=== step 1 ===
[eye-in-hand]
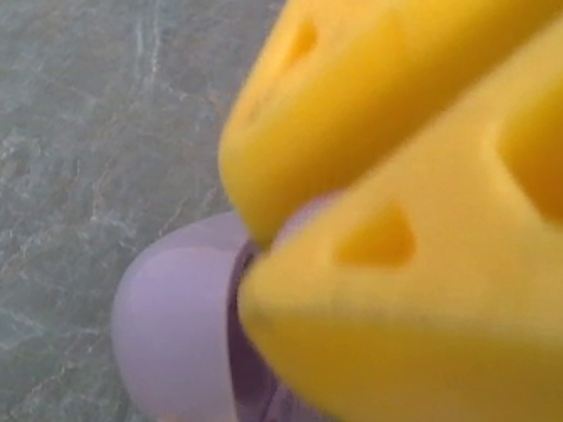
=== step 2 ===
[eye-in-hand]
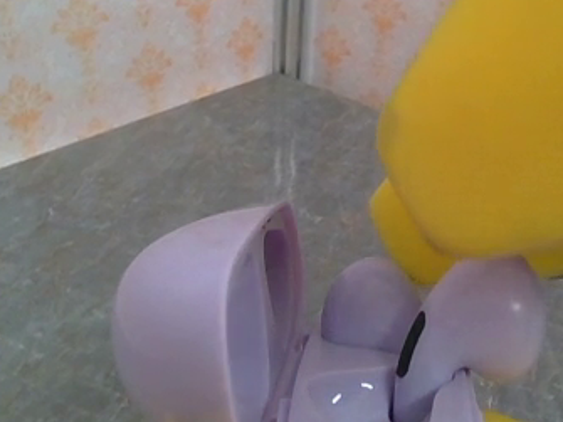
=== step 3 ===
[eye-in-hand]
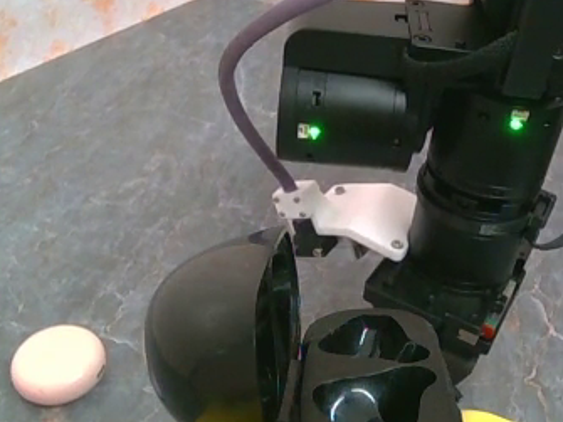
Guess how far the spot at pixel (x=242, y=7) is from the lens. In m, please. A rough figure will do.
0.84 m.

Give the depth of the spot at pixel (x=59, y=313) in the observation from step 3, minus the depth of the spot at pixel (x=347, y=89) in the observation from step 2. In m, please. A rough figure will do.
-0.39 m.

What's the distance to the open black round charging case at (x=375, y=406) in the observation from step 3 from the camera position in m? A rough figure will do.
0.08 m.

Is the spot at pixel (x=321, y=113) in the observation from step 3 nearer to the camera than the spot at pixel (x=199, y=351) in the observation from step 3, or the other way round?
The spot at pixel (x=199, y=351) in the observation from step 3.

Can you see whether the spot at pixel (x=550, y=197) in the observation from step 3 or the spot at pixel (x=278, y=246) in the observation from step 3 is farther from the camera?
The spot at pixel (x=550, y=197) in the observation from step 3.

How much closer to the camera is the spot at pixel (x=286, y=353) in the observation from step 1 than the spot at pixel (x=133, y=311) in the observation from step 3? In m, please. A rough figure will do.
0.39 m.

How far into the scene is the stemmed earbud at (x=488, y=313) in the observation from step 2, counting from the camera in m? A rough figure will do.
0.07 m.

